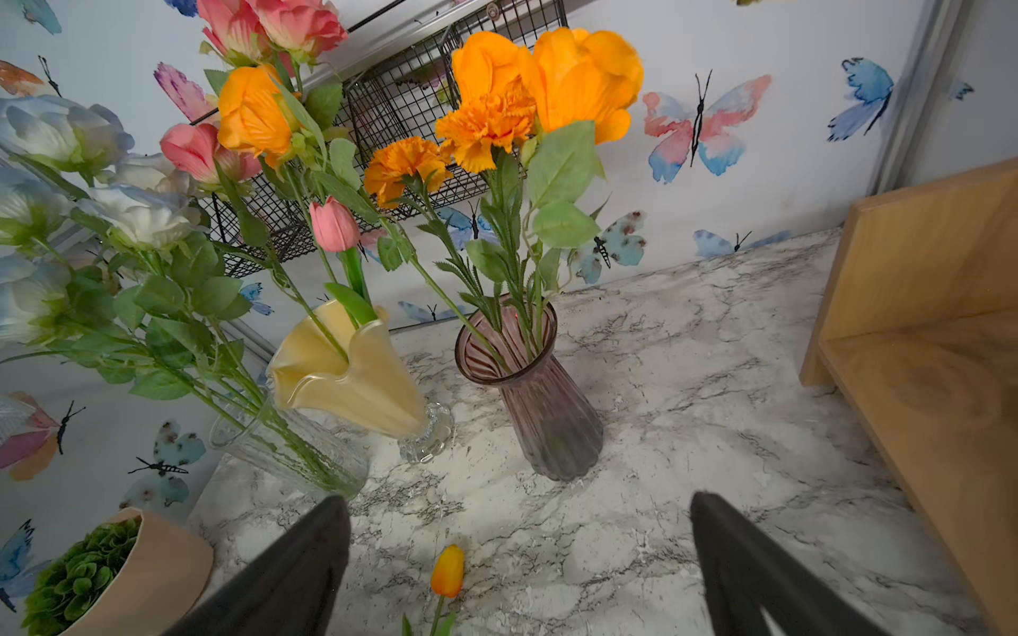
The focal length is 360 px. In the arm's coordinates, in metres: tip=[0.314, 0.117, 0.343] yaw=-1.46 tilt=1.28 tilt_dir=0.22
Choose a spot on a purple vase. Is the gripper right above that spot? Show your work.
Purple vase: at (578, 433)
Spot straight below the gripper: below the picture
Gap right in the picture ≈ -0.023 m
Gap up in the picture ≈ 0.158 m
Picture right, in the arm's axes = (cos(yaw), sin(yaw)) = (cos(-1.46), sin(-1.46)) = (0.111, -0.994)
Picture up, in the arm's axes = (-sin(yaw), cos(yaw)) = (0.994, 0.111)
Move = gap right * picture right + gap up * picture up = -0.023 * (0.111, -0.994) + 0.158 * (0.994, 0.111) = (0.154, 0.040) m
Target = tip + move = (0.314, 0.117) + (0.154, 0.040) = (0.468, 0.157) m
Length of the move = sqrt(0.154^2 + 0.040^2) = 0.159 m
Lined up (within 0.02 m)? 0.159 >= 0.02, so no
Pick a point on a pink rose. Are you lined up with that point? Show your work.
Pink rose: at (189, 144)
Spot straight below the gripper: below the picture
Gap right in the picture ≈ -0.298 m
Gap up in the picture ≈ 0.310 m
Picture right, in the arm's axes = (cos(yaw), sin(yaw)) = (cos(-1.46), sin(-1.46)) = (0.111, -0.994)
Picture up, in the arm's axes = (-sin(yaw), cos(yaw)) = (0.994, 0.111)
Move = gap right * picture right + gap up * picture up = -0.298 * (0.111, -0.994) + 0.310 * (0.994, 0.111) = (0.275, 0.331) m
Target = tip + move = (0.314, 0.117) + (0.275, 0.331) = (0.589, 0.448) m
Length of the move = sqrt(0.275^2 + 0.331^2) = 0.430 m
Lined up (within 0.02 m)? 0.430 >= 0.02, so no
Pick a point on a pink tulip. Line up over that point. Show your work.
Pink tulip: at (334, 223)
Spot straight below the gripper: below the picture
Gap right in the picture ≈ -0.168 m
Gap up in the picture ≈ 0.240 m
Picture right, in the arm's axes = (cos(yaw), sin(yaw)) = (cos(-1.46), sin(-1.46)) = (0.111, -0.994)
Picture up, in the arm's axes = (-sin(yaw), cos(yaw)) = (0.994, 0.111)
Move = gap right * picture right + gap up * picture up = -0.168 * (0.111, -0.994) + 0.240 * (0.994, 0.111) = (0.220, 0.194) m
Target = tip + move = (0.314, 0.117) + (0.220, 0.194) = (0.534, 0.311) m
Length of the move = sqrt(0.220^2 + 0.194^2) = 0.293 m
Lined up already (within 0.02 m)? 0.293 >= 0.02, so no
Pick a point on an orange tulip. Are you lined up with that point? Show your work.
Orange tulip: at (581, 71)
Spot straight below the gripper: below the picture
Gap right in the picture ≈ 0.053 m
Gap up in the picture ≈ 0.204 m
Picture right, in the arm's axes = (cos(yaw), sin(yaw)) = (cos(-1.46), sin(-1.46)) = (0.111, -0.994)
Picture up, in the arm's axes = (-sin(yaw), cos(yaw)) = (0.994, 0.111)
Move = gap right * picture right + gap up * picture up = 0.053 * (0.111, -0.994) + 0.204 * (0.994, 0.111) = (0.209, -0.030) m
Target = tip + move = (0.314, 0.117) + (0.209, -0.030) = (0.523, 0.087) m
Length of the move = sqrt(0.209^2 + (-0.030)^2) = 0.211 m
Lined up (within 0.02 m)? 0.211 >= 0.02, so no
